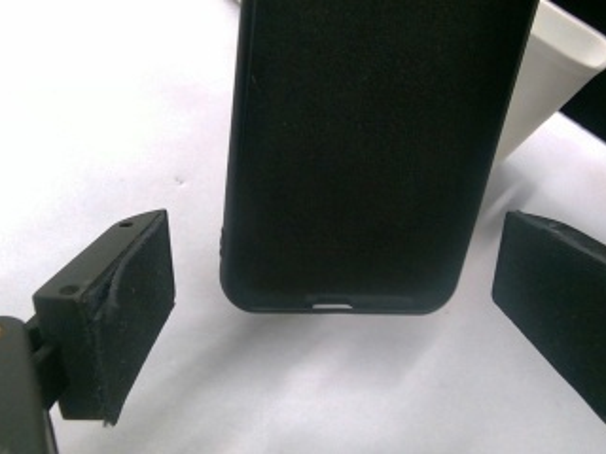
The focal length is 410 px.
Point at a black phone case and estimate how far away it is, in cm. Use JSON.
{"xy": [375, 80], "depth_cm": 10.5}
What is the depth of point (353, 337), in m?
0.170
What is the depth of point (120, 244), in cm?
8.1
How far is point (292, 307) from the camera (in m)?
0.121
